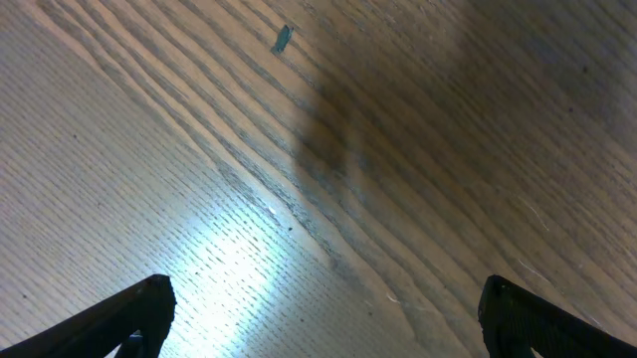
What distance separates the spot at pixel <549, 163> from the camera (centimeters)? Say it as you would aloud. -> seventeen centimetres
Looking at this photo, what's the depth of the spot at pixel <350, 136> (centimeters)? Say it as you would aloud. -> seventeen centimetres
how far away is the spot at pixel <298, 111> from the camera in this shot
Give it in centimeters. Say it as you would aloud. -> seventeen centimetres
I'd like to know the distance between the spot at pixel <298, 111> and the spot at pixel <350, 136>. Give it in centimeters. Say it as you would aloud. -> three centimetres
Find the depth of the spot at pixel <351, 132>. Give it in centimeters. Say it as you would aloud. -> seventeen centimetres
